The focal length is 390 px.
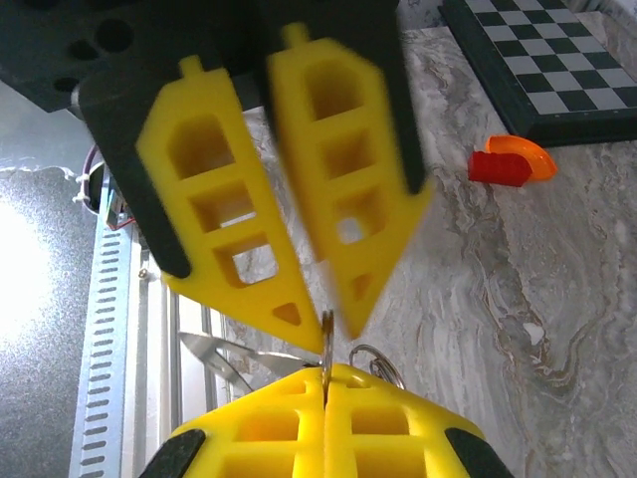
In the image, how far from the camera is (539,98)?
494 millimetres

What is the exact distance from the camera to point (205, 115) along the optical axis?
2.73 inches

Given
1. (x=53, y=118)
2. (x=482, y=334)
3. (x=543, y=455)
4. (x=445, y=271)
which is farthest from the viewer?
(x=53, y=118)

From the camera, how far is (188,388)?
1.117 feet

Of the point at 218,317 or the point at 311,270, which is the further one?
the point at 311,270

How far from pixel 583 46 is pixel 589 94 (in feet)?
0.38

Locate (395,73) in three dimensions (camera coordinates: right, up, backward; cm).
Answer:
(1.4, 3.2, -7.4)

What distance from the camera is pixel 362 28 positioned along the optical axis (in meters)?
0.07

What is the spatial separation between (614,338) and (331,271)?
0.41 m

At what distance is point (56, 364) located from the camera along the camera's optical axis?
351 mm

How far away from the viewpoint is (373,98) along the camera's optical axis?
74 millimetres

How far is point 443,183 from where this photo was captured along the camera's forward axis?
1.543 feet

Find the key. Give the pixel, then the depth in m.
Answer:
(327, 344), 0.085 m

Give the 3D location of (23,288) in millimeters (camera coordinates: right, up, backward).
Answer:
(-300, -49, -390)

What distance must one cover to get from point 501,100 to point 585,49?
16.1 cm

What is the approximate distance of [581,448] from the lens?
1.049 feet

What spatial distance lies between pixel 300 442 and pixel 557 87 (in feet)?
1.95

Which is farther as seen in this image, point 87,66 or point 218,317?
point 218,317
